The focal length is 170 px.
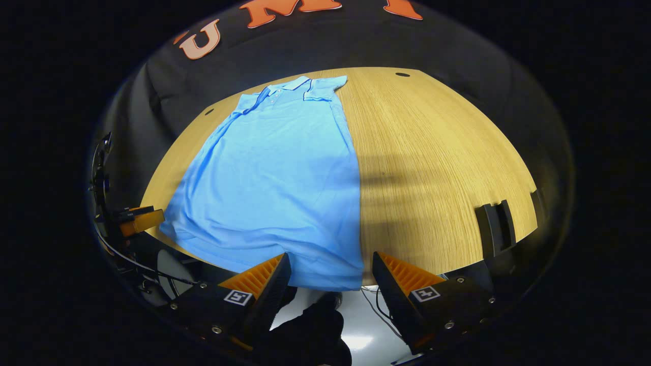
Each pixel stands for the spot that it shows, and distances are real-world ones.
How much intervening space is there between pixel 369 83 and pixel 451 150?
32.6cm

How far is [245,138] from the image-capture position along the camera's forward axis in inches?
11.56

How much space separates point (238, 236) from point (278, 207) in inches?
2.62

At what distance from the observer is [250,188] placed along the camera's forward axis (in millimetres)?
215

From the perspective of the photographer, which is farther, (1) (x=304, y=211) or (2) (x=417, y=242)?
(1) (x=304, y=211)

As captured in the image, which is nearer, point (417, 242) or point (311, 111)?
point (417, 242)

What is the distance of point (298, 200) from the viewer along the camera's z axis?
0.628 ft

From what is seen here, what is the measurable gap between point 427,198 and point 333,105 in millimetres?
268

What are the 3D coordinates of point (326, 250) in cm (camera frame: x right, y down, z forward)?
(0.0, 7.1, 15.0)

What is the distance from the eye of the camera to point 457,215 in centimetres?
14.1

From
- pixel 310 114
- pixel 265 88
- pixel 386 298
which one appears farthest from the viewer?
pixel 265 88

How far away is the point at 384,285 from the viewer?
0.099 metres

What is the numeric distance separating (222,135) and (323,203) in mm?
335

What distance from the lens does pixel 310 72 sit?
0.524m

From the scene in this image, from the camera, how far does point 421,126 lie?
9.04 inches

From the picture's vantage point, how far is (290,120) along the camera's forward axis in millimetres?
300

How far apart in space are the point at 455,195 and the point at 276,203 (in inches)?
8.83

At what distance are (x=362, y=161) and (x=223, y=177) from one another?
0.228 meters

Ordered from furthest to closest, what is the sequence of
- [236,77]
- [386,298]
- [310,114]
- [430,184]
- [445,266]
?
[236,77], [310,114], [430,184], [445,266], [386,298]

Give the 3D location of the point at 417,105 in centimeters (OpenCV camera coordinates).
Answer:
(19.4, -19.7, 26.7)

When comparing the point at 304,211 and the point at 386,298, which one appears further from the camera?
the point at 304,211

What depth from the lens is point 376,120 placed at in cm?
25.4

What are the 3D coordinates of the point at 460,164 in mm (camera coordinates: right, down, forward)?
(193, -38, 175)
